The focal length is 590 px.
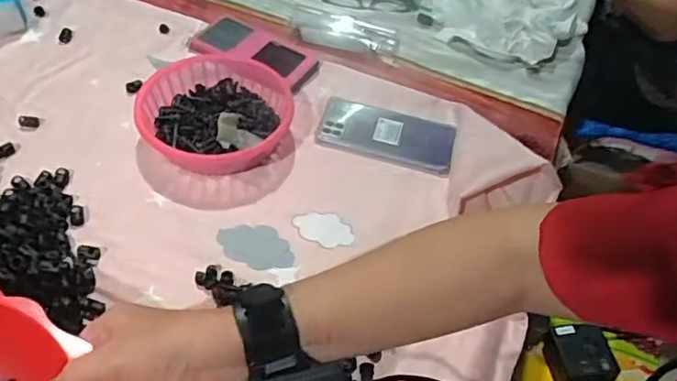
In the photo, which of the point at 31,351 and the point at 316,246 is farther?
the point at 316,246

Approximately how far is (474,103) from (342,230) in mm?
302

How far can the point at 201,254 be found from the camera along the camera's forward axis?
1.888 feet

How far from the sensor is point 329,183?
647 mm

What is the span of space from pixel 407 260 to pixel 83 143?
17.08 inches

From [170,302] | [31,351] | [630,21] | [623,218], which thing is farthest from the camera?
[630,21]

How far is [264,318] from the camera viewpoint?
37.0cm

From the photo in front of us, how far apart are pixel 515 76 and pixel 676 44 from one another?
0.397 metres

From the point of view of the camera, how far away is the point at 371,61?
808 millimetres

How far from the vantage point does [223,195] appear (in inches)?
24.50

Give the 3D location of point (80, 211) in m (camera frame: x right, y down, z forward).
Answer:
(-0.257, 0.021, 0.584)

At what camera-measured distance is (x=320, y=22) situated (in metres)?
0.844

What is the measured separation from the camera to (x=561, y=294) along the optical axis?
370 millimetres

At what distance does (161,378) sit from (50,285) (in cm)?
21.5

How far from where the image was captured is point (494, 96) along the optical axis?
809 millimetres

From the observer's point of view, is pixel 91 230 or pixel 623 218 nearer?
pixel 623 218

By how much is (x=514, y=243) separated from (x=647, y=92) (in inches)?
32.10

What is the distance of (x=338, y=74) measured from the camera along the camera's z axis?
778 millimetres

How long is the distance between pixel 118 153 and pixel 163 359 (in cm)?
35.5

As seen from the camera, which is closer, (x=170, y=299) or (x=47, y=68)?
(x=170, y=299)

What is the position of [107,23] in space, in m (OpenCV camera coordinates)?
(-0.316, -0.229, 0.802)

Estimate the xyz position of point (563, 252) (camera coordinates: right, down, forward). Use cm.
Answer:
(14.1, 3.9, 36.6)

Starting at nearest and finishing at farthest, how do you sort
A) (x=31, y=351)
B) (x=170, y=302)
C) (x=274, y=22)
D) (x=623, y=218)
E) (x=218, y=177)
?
(x=623, y=218), (x=31, y=351), (x=170, y=302), (x=218, y=177), (x=274, y=22)
